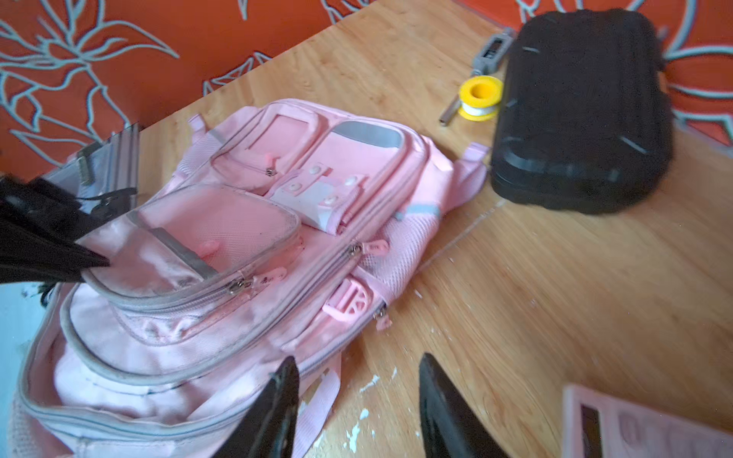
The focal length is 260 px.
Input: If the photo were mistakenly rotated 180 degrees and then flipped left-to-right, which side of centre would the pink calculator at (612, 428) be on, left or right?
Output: right
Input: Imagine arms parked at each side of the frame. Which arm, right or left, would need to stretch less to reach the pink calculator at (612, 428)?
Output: right
